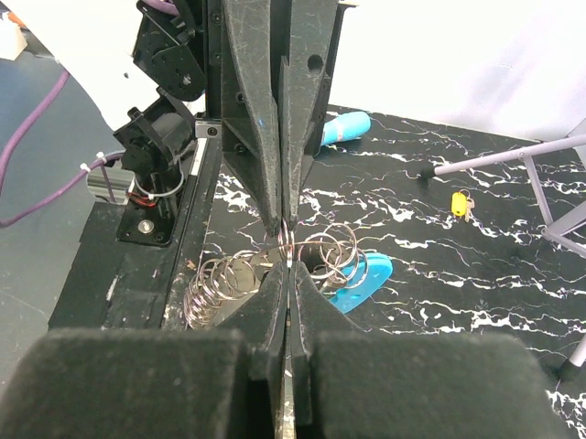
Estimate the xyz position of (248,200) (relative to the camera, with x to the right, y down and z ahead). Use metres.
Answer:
(-0.067, -0.033, 0.535)

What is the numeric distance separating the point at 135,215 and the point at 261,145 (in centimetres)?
38.1

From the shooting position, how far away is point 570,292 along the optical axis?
544mm

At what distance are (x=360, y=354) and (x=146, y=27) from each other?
31.6cm

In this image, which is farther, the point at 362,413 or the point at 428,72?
the point at 428,72

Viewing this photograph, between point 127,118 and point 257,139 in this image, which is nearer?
point 257,139

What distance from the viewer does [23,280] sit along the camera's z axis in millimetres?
420

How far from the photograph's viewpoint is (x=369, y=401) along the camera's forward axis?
0.029m

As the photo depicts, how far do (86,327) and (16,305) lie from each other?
85 mm

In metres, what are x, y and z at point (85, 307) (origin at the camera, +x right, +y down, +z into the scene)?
(-0.243, 0.099, 0.415)

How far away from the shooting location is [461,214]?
0.589m

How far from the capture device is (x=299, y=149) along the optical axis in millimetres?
161

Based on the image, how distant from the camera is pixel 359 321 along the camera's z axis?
0.463 metres

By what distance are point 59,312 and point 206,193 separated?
0.239 metres

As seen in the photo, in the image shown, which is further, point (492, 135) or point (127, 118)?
point (492, 135)

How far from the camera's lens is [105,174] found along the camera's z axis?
1.693 feet

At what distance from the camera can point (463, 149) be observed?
26.71 inches

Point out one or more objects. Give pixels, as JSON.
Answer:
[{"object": "keyring", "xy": [322, 254]}, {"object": "blue clip", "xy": [364, 279]}]
